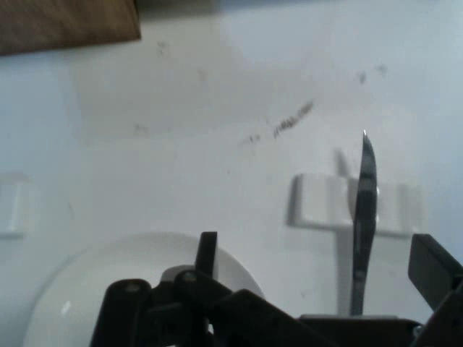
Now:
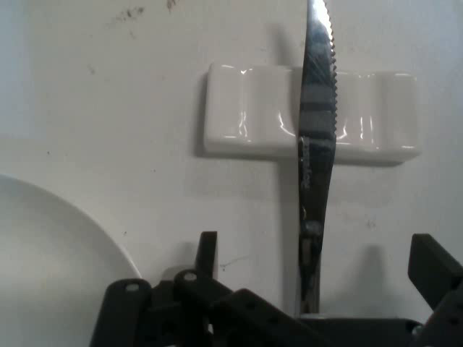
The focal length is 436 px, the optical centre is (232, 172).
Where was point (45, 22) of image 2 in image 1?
[201, 142]
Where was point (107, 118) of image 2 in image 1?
[236, 201]
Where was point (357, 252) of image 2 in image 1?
[384, 290]
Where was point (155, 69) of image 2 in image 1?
[265, 173]
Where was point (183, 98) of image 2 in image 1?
[281, 191]
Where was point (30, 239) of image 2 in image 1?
hidden
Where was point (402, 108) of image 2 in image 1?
[413, 206]
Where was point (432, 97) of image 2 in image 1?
[430, 198]
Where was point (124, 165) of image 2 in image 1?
[246, 230]
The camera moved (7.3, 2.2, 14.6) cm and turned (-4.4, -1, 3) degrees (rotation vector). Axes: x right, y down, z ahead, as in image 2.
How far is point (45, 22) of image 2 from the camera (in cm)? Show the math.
Match in image 1: (201, 142)
Lens distortion: small
With the camera's turn undone = (201, 142) rotated by (4.4, 1, -3) degrees = (206, 110)
Disparity in x = 206 - 45 = 161 px
Pixels from centre = 206 - 232 = -26 px
Depth = (focal length * move right - pixels from centre * move ahead) / disparity = (436 * 7.3 - (-26) * 14.6) / 161 = (3182.8 - (-379.6)) / 161 = 3562.4 / 161 = 22.1 cm
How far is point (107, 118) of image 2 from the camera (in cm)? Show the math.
Match in image 1: (236, 201)
Lens distortion: small
With the camera's turn undone = (236, 201) rotated by (4.4, 1, -3) degrees = (244, 167)
Disparity in x = 244 - 107 = 137 px
Pixels from centre = 244 - 232 = 12 px
Depth = (focal length * move right - pixels from centre * move ahead) / disparity = (436 * 7.3 - 12 * 14.6) / 137 = (3182.8 - 175.2) / 137 = 3007.6 / 137 = 22.0 cm
